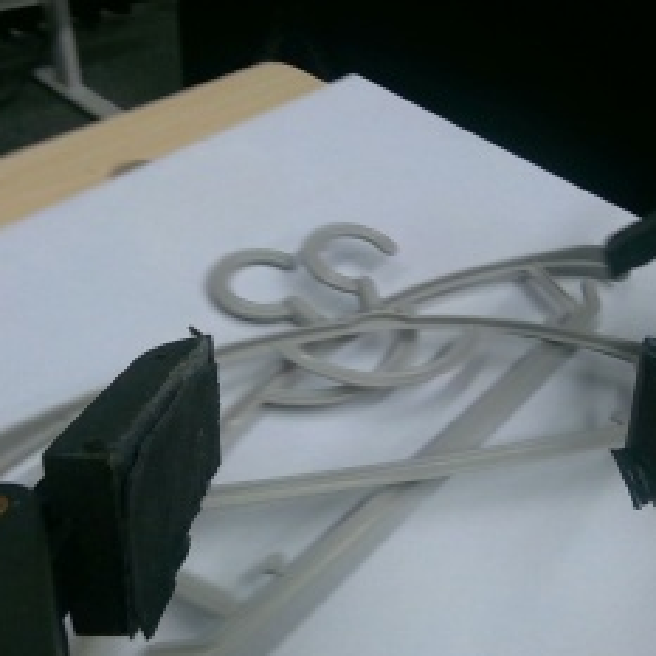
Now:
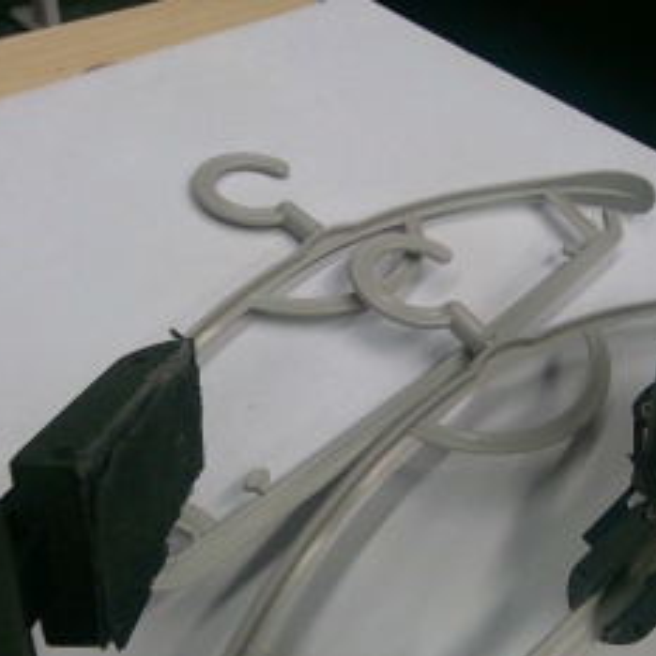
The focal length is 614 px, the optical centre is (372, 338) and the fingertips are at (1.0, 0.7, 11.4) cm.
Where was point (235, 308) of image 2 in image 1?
[251, 402]
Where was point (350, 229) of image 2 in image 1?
[351, 317]
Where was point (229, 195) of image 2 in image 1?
[241, 291]
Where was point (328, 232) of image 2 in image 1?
[331, 322]
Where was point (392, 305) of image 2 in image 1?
[393, 383]
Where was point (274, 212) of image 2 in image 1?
[282, 306]
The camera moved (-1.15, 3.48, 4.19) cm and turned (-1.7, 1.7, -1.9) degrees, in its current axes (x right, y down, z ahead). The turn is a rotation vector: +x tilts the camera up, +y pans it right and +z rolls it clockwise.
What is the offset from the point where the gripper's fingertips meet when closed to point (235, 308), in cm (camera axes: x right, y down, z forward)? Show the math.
Match in image 1: (251, 402)
Lens distortion: small
Without the rotation = (251, 402) rotated by (1.7, -1.7, 1.9) degrees = (231, 380)
Parallax in y = 380 - 308 = 72 px
Pixels from centre = 380 - 338 = 42 px
Depth = (focal length * move down - pixels from centre * move ahead) / parallax = (614 * 3.48 - 42 * 4.19) / 72 = (2136.72 - 175.98) / 72 = 1960.74 / 72 = 27.2 cm
Right of the camera = (x - centre x) * depth / focal length = (235 - 372) * 27.2 / 614 = -6.1 cm
Down from the camera = (y - centre y) * depth / focal length = (308 - 338) * 27.2 / 614 = -1.3 cm
From the fingertips = (right, down, depth) - fingertips = (-6.1, -1.3, 27.2) - (1.0, 0.7, 11.4) = (-7.1, -2.0, 15.8) cm
If I closed now, would that point be between the fingertips? no
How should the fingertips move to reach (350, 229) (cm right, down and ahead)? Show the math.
Match in image 1: (351, 317)
Lens distortion: small
Without the rotation = (351, 317) rotated by (1.7, -1.7, 1.9) degrees = (334, 298)
Parallax in y = 298 - 229 = 69 px
Pixels from centre = 298 - 338 = -40 px
Depth = (focal length * move down - pixels from centre * move ahead) / parallax = (614 * 3.48 - (-40) * 4.19) / 69 = (2136.72 - (-167.6)) / 69 = 2304.32 / 69 = 33.4 cm
Right of the camera = (x - centre x) * depth / focal length = (350 - 372) * 33.4 / 614 = -1.2 cm
Down from the camera = (y - centre y) * depth / focal length = (229 - 338) * 33.4 / 614 = -5.9 cm
From the fingertips = (right, down, depth) - fingertips = (-1.2, -5.9, 33.4) - (1.0, 0.7, 11.4) = (-2.2, -6.6, 22.0) cm
If I closed now, would that point be between the fingertips? no
